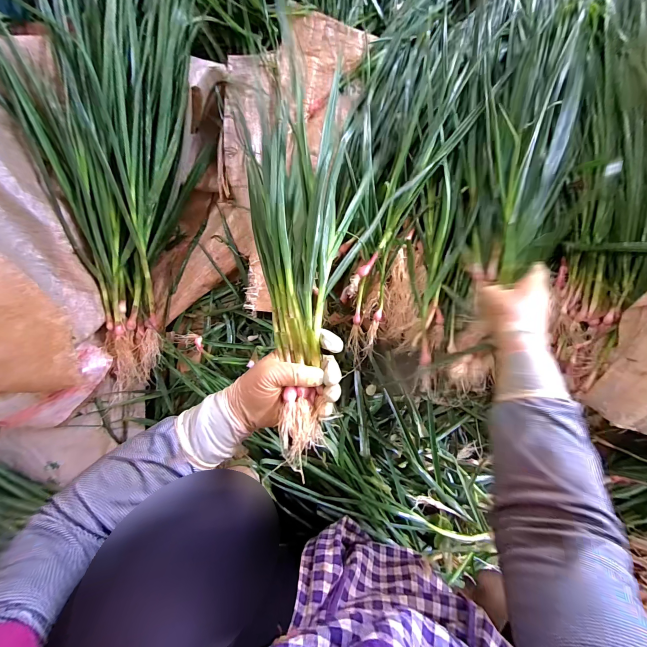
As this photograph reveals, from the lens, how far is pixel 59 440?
0.537 metres

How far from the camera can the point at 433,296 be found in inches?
17.44

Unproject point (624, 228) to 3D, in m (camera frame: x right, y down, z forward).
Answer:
(0.397, -0.126, 0.391)

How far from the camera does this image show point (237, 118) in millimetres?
527

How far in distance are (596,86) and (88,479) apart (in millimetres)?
760

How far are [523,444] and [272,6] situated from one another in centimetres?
73.6

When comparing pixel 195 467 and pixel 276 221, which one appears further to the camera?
pixel 276 221

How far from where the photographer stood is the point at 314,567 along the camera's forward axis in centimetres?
31.0

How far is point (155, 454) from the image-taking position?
10.88 inches

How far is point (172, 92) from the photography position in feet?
1.518

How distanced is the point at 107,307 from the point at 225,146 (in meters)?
0.359

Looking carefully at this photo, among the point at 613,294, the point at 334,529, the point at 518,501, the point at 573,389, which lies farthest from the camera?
the point at 573,389

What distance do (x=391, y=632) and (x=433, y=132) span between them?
534mm

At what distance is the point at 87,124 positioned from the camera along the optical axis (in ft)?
1.447

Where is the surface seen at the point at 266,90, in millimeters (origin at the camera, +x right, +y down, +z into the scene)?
(-105, -429, 542)

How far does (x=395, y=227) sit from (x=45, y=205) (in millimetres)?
551

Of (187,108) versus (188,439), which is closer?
(188,439)

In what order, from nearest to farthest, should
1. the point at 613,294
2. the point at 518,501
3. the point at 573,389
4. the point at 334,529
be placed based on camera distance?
the point at 518,501 → the point at 334,529 → the point at 613,294 → the point at 573,389

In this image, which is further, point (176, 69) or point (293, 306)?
point (176, 69)

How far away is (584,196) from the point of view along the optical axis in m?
0.417

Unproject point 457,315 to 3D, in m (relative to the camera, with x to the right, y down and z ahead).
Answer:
(0.210, -0.012, 0.463)

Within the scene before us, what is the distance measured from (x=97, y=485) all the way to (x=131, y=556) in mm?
73

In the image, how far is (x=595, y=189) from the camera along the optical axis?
40.5 centimetres
